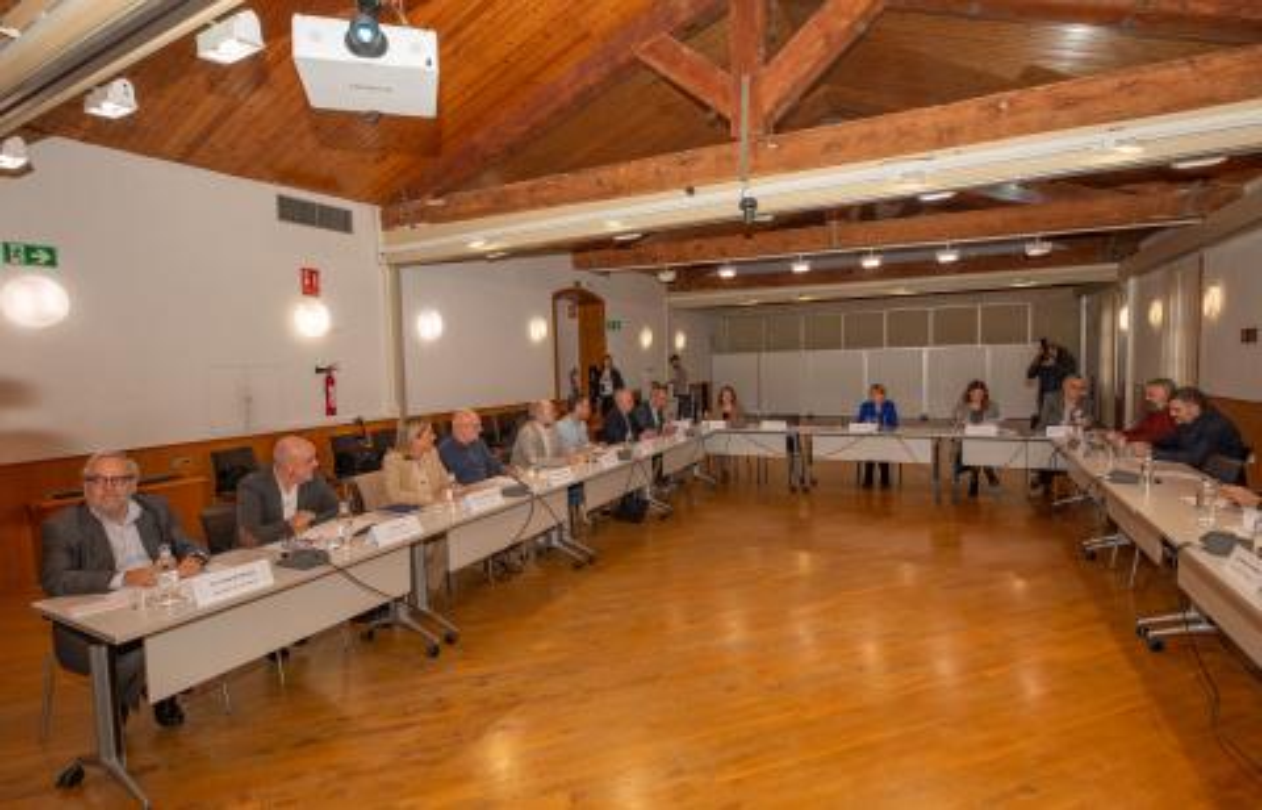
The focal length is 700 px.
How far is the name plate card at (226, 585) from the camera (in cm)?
268.9
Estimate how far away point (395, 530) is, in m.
3.477
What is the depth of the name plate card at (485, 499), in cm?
420.1
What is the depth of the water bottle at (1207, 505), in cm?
340.4
